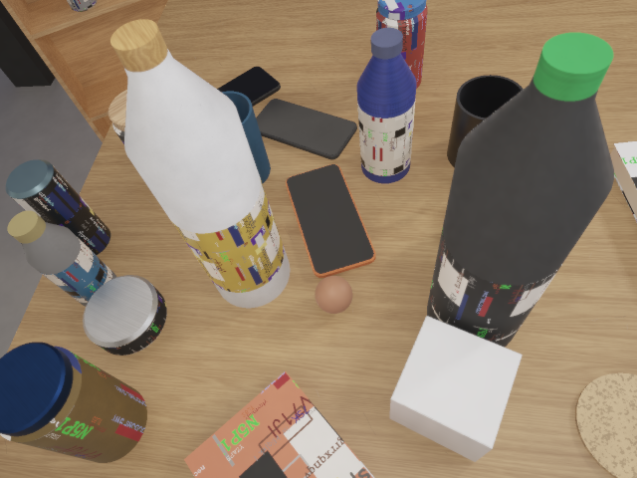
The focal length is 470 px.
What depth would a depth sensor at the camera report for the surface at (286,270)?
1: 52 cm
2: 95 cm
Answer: 1: 52 cm
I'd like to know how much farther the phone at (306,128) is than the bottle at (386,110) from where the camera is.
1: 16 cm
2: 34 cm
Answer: 1: 16 cm
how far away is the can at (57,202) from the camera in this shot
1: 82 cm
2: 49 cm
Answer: 2: 49 cm
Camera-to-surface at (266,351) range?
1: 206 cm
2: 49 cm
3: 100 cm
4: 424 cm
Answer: 2: 49 cm
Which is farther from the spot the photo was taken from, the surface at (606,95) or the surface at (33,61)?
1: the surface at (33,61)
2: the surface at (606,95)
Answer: 1: the surface at (33,61)
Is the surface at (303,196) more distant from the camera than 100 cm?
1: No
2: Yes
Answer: 1: No
